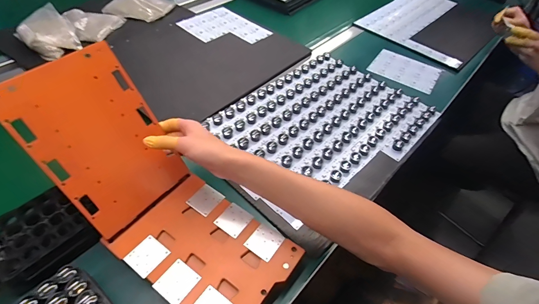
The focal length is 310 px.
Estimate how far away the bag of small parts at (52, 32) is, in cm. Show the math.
Endpoints: (38, 8), (80, 49)
Real size ≈ 15.3 cm
Size in pixels = √((80 - 38)² + (49 - 8)²) = 59 px
Depth = focal length × real size / size in pixels = 310 × 15.3 / 59 = 80.4 cm
